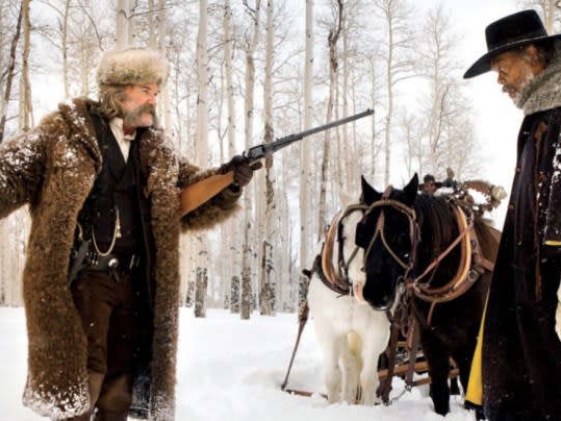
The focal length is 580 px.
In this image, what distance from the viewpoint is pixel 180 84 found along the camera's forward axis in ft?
74.4

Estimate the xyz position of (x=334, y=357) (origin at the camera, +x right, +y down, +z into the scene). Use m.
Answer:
(0.43, 1.17, 4.56)

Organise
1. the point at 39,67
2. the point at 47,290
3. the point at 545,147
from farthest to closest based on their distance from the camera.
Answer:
the point at 39,67 > the point at 47,290 > the point at 545,147

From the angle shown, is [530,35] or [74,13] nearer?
[530,35]

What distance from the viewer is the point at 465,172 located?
2626 cm

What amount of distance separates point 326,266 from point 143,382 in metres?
2.03

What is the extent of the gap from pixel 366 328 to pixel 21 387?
2.49 m

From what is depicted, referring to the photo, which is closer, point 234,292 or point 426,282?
point 426,282

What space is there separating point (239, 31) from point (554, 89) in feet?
60.7

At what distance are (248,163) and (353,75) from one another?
20.6 meters

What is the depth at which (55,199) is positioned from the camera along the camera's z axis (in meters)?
2.38

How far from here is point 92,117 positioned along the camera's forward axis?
8.65 feet

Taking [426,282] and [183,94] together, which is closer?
[426,282]

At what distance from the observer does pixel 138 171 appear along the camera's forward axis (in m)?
2.68

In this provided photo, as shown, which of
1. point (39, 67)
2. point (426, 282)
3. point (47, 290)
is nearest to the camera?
point (47, 290)

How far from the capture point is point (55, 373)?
231 cm

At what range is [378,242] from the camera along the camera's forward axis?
12.2ft

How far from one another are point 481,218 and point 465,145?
22.4 metres

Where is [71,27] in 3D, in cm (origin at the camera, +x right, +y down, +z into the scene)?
(-699, -611, 1967)

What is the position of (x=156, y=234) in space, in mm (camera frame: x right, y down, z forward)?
(-553, 110, 2615)

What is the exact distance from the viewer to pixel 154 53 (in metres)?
2.70

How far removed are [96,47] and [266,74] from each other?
7.26 metres

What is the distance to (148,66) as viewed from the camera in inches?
104
